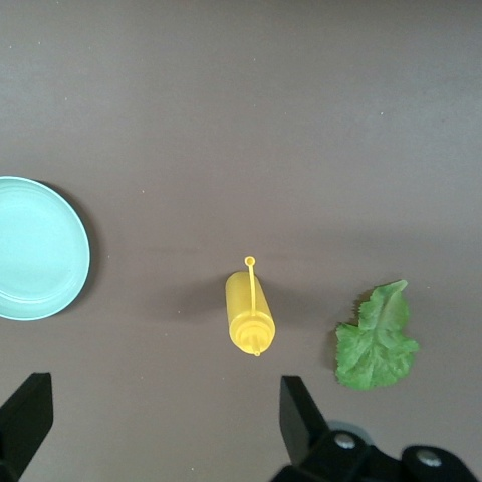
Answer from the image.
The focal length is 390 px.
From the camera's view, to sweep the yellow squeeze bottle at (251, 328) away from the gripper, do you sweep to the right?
Yes.
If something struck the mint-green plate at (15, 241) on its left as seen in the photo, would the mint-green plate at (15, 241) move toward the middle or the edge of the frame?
The middle.
